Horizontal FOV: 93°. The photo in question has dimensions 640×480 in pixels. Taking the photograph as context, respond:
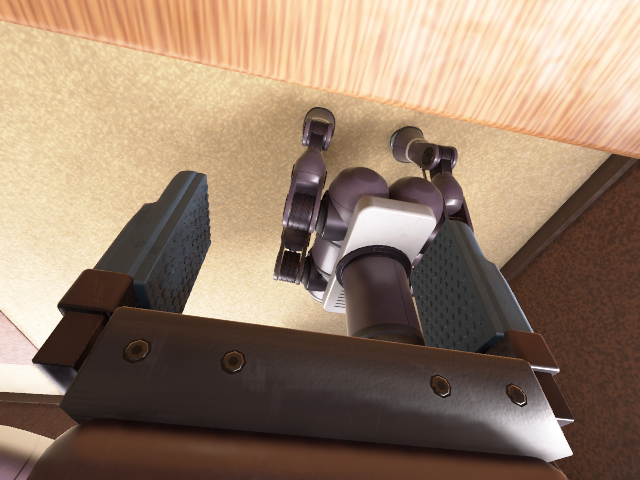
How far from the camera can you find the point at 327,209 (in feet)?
2.398

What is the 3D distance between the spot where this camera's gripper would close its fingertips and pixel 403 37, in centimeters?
24.8

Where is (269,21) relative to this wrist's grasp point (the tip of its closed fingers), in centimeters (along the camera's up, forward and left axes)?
(19.1, 14.0, 4.6)

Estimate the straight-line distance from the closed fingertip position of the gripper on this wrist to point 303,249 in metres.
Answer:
0.794

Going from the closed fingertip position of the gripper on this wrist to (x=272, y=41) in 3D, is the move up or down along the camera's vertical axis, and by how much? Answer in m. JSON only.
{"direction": "up", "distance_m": 0.180}

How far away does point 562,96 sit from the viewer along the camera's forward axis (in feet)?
1.044

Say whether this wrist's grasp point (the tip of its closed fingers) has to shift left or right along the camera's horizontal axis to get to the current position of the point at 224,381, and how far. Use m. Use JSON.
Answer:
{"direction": "left", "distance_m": 0.019}

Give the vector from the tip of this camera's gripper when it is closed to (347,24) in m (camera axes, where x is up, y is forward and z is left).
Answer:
(0.190, 0.142, -0.024)

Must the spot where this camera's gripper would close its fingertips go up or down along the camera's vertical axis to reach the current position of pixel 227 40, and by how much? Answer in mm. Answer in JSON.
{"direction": "up", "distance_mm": 181}

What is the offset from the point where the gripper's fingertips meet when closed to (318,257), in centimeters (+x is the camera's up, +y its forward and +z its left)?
(-5.3, 73.3, 0.5)

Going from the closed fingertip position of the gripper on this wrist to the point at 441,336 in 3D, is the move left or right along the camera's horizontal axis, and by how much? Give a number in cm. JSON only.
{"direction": "right", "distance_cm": 4.4}

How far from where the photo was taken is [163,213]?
0.092m

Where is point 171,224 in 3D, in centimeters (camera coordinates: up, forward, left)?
(0.5, 9.1, 4.4)

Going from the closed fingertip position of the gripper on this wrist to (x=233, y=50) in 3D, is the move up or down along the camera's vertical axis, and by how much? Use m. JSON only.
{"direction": "up", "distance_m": 0.175}

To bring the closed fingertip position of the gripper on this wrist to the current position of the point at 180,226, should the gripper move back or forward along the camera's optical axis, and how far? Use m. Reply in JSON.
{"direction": "back", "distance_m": 0.037}

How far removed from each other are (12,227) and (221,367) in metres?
2.063

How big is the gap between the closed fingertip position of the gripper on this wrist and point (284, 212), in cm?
61.3

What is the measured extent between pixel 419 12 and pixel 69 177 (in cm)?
154.0

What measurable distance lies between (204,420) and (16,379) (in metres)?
4.124

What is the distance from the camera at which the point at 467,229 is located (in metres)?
0.120
